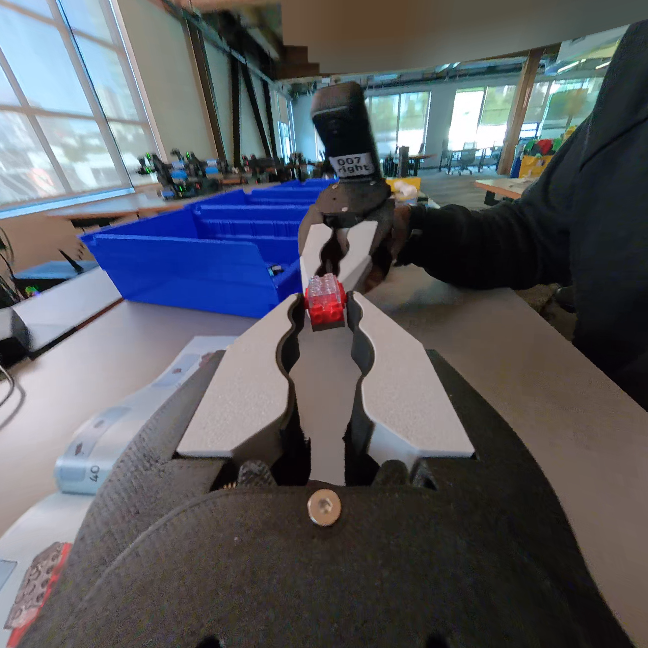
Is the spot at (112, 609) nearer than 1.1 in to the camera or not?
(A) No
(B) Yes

(A) No

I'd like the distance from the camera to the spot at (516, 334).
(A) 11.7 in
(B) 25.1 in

(A) 11.7 in

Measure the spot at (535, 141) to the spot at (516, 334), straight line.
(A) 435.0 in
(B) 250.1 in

(B) 250.1 in

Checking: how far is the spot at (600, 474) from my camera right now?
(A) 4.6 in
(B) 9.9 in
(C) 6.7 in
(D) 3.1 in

(C) 6.7 in

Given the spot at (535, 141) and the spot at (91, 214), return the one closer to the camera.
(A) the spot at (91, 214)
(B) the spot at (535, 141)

(A) the spot at (91, 214)

